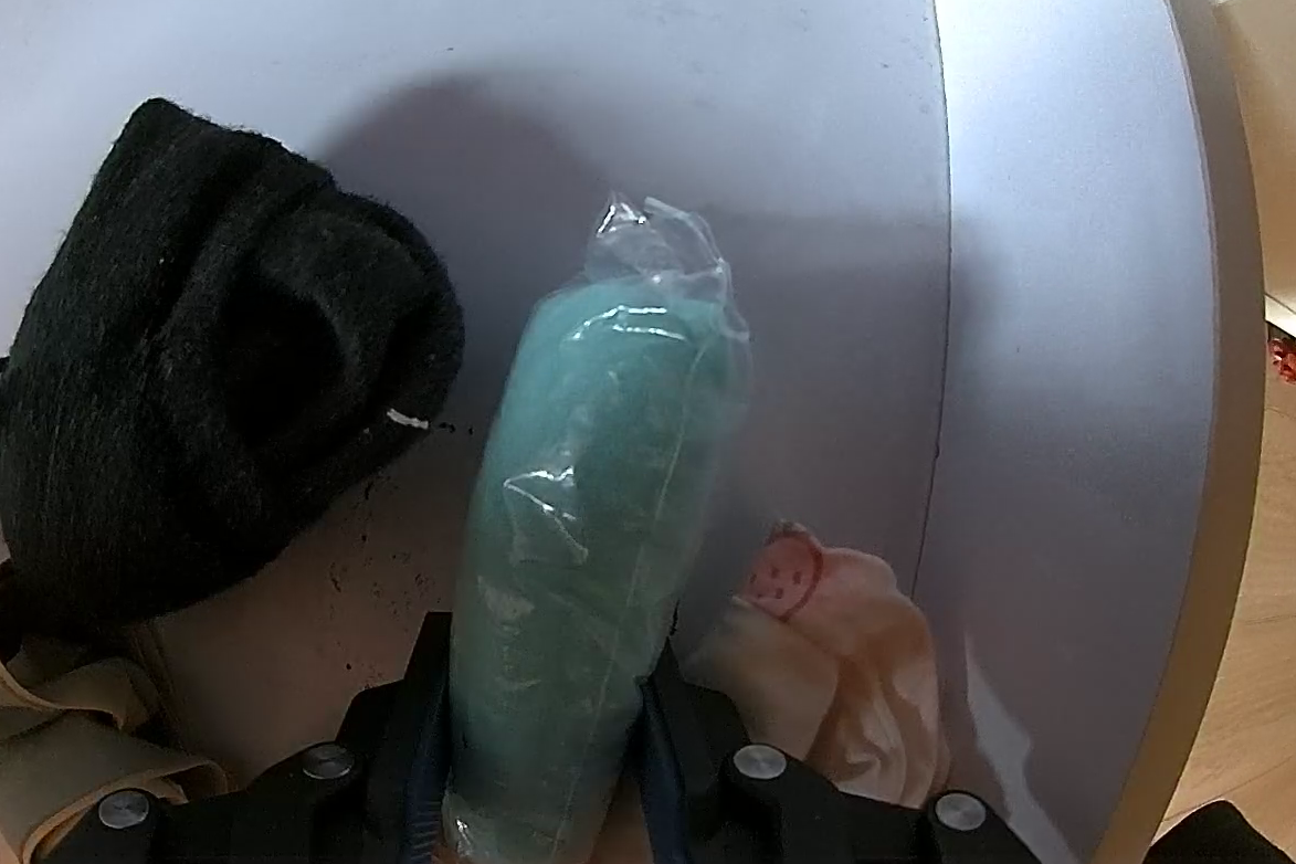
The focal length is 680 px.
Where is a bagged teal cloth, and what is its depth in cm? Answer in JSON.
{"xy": [631, 371], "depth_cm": 8.3}
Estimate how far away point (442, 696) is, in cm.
9.7
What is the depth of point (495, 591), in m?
0.089
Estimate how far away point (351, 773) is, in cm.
7.4
